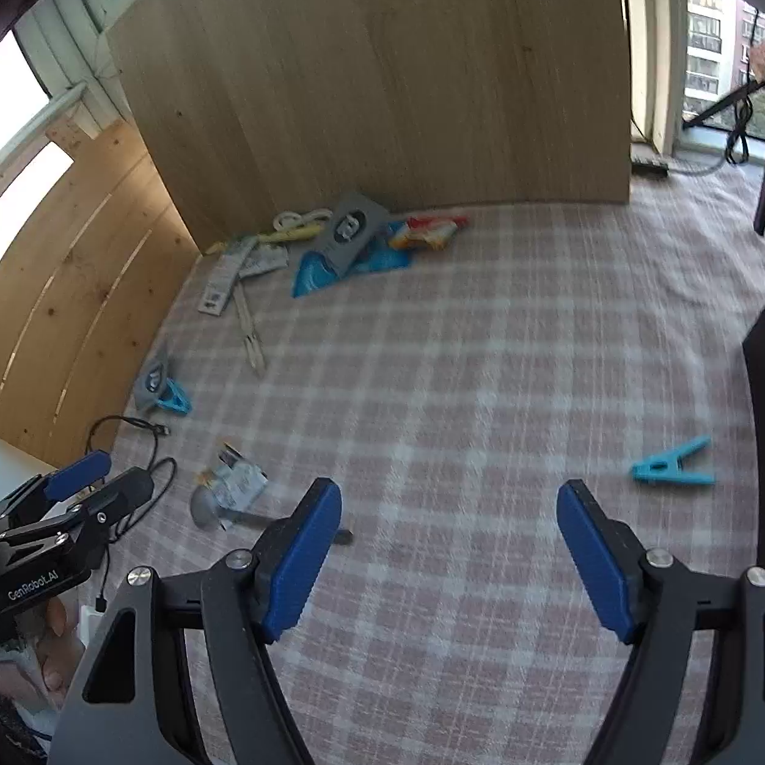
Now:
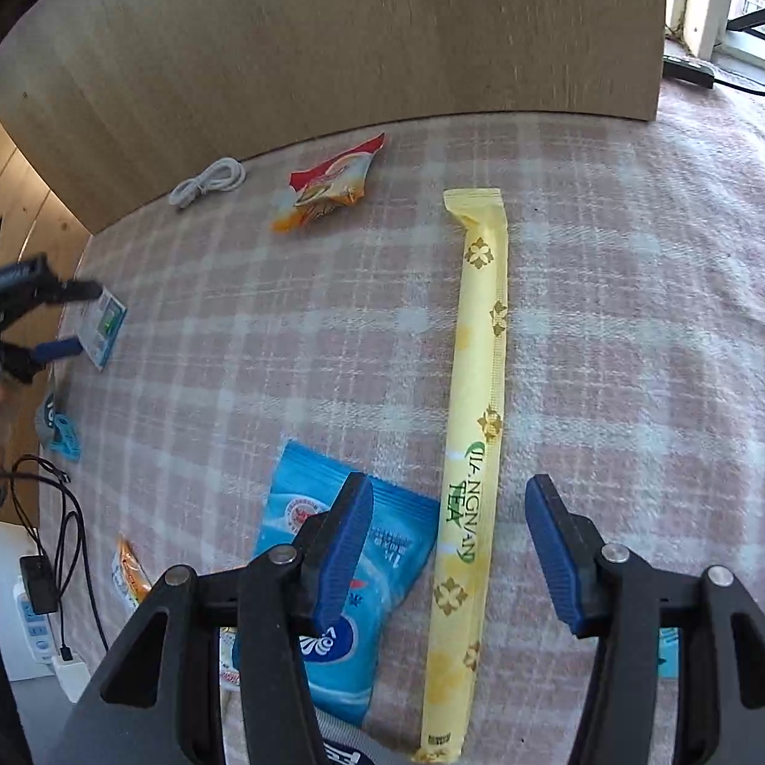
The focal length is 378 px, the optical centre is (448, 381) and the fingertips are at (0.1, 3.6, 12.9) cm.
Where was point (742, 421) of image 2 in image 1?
[684, 345]
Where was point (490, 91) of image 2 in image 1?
[536, 185]
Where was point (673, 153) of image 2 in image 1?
[639, 220]
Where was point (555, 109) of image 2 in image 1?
[571, 198]
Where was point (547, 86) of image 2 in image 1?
[568, 183]
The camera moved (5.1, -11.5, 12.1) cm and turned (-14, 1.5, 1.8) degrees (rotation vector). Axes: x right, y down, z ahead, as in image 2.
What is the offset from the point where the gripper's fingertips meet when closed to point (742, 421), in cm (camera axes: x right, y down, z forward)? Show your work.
Match in image 1: (684, 345)
Lens distortion: too large to triangulate
Estimated depth ≈ 12.8 cm
Right of the camera ≈ 12.9 cm
Down from the camera ≈ 1.8 cm
Offset = (right, down, depth) - fingertips = (12.9, 1.8, 12.8) - (0.1, 3.6, 12.9) = (12.8, -1.8, -0.1) cm
Between the fingers? no
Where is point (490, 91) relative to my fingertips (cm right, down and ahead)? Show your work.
Match in image 1: (536, 185)
Lens distortion: too large to triangulate
Estimated depth ≈ 17.8 cm
Right of the camera ≈ 2.5 cm
Down from the camera ≈ -17.5 cm
Offset = (right, down, depth) - fingertips = (2.5, -17.5, 17.8) - (0.1, 3.6, 12.9) = (2.4, -21.1, 4.9) cm
Between the fingers? no
